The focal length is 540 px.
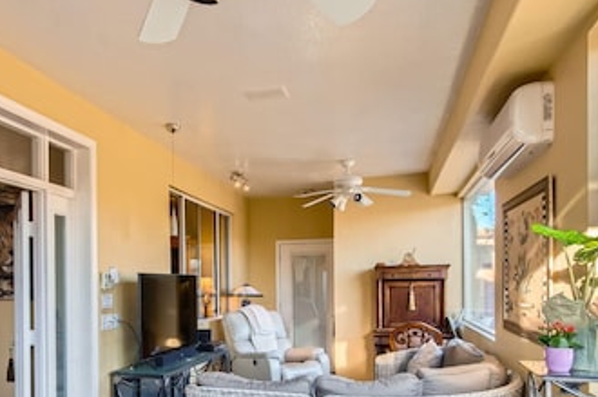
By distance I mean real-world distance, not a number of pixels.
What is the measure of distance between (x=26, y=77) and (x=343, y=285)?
496cm

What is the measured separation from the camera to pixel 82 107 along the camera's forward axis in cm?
372

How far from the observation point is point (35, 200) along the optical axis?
11.0ft

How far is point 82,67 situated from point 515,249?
2910 mm

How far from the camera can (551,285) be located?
286cm

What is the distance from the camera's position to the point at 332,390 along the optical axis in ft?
9.21

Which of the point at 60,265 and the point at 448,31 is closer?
the point at 448,31

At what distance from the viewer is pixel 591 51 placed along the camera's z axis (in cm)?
248

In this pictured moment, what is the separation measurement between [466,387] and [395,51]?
1.87 m

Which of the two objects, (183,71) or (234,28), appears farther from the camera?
(183,71)

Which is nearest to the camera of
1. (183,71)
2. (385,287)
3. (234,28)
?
(234,28)

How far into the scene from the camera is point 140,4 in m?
2.48

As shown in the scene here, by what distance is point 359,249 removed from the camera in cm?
716

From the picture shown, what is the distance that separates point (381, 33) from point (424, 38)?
9.9 inches

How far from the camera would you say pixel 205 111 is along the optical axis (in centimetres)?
411

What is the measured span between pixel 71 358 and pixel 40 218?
1.06m

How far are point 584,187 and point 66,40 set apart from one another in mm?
2562

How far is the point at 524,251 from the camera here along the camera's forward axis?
3.40 meters

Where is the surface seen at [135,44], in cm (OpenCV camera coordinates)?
(-89, -82, 288)

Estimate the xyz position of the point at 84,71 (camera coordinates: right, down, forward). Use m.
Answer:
(-1.33, -0.77, 3.23)

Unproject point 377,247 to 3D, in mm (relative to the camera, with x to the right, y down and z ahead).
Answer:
(965, 653, 7126)

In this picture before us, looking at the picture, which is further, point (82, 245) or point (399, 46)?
point (82, 245)

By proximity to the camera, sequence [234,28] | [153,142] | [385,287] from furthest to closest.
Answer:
[385,287] > [153,142] > [234,28]
